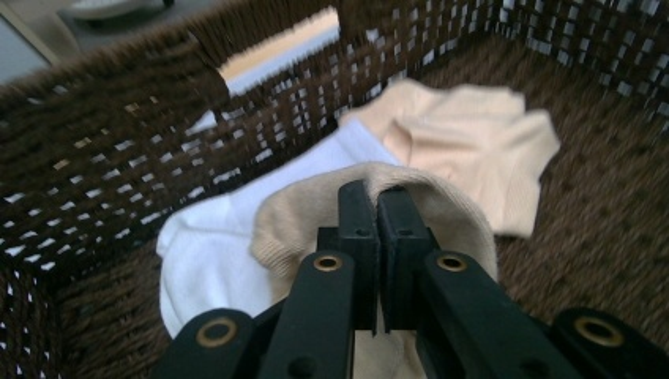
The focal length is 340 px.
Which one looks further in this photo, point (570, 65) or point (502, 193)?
point (570, 65)

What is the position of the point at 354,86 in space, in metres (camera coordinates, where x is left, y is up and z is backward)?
(-0.013, 0.072, -0.237)

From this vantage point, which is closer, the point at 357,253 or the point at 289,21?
the point at 357,253

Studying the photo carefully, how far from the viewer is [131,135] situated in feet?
0.573

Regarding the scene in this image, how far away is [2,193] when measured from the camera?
0.518 feet

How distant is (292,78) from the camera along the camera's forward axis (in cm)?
20.6

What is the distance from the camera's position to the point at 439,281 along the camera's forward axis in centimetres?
6.6

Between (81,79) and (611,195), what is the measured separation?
11.05 inches

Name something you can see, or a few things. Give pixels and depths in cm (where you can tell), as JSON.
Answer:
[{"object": "tan sock", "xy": [305, 217]}, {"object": "white sock", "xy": [213, 253], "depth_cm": 17.7}, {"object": "wicker basket", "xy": [95, 149], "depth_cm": 16.8}]

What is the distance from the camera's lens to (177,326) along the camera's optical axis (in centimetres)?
16.7

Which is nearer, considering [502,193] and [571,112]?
[502,193]

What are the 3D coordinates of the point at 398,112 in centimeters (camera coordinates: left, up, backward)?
(-4.3, 5.2, -23.3)

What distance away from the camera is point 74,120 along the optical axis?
0.155 metres

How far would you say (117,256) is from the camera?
8.51 inches

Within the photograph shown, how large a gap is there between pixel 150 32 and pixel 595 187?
253 millimetres

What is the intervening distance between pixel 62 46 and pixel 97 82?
151.8 cm

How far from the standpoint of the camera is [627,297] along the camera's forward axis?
17.0 centimetres

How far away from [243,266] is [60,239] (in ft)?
0.360
